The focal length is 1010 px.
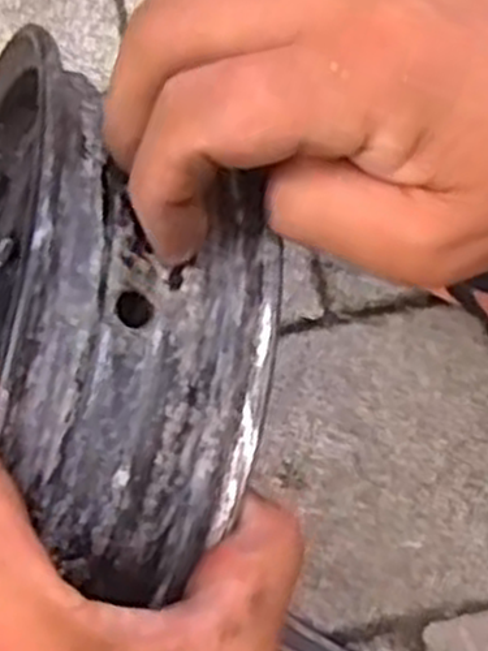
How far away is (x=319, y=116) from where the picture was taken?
0.801 ft

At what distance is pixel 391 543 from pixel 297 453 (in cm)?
10.2

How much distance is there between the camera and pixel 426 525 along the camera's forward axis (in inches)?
32.18

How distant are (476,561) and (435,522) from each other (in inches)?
1.69

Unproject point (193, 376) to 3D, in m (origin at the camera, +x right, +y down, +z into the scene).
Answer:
(-0.014, 0.014, 0.277)

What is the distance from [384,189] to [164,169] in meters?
0.057

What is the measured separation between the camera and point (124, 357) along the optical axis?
0.278 metres

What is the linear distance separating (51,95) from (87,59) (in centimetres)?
69.1

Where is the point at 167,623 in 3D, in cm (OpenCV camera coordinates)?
(-1.9, 7.3, 25.2)

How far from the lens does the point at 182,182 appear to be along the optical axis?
0.836 ft

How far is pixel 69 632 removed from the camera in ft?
0.744

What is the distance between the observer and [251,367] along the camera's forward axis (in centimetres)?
27.4

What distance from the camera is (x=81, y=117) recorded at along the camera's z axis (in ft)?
0.964

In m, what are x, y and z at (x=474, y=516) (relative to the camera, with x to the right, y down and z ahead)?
(0.184, 0.152, 0.819)

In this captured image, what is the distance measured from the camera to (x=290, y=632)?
0.786 metres

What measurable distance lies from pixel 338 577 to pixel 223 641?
56.7 centimetres

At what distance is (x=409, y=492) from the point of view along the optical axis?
0.824 m
